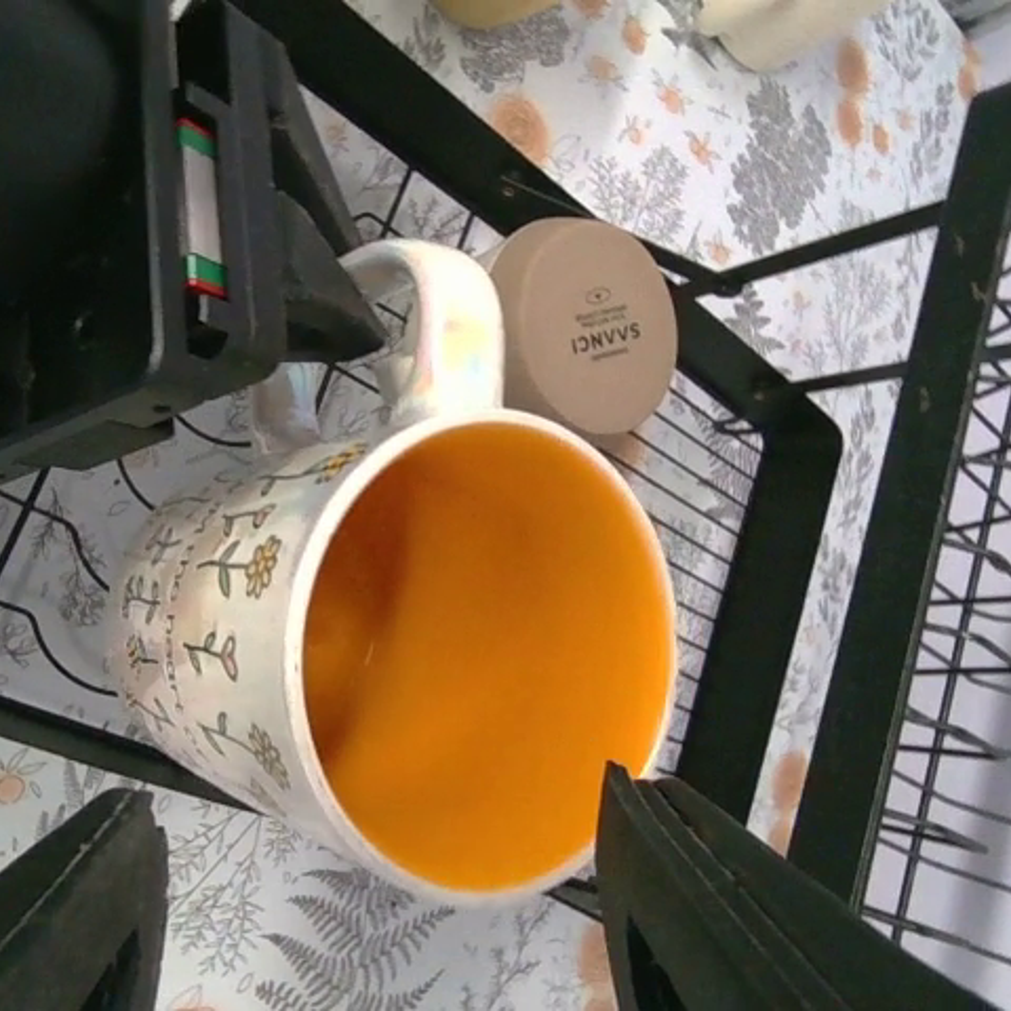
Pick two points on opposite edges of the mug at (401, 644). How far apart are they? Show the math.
Actual span ≈ 8.7 cm
Edge pixels: (274, 815), (561, 430)
Apparent span = √((561 − 274)² + (815 − 430)²) = 480 px
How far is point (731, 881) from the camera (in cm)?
7.0
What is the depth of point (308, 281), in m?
0.177
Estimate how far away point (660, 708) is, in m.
0.179
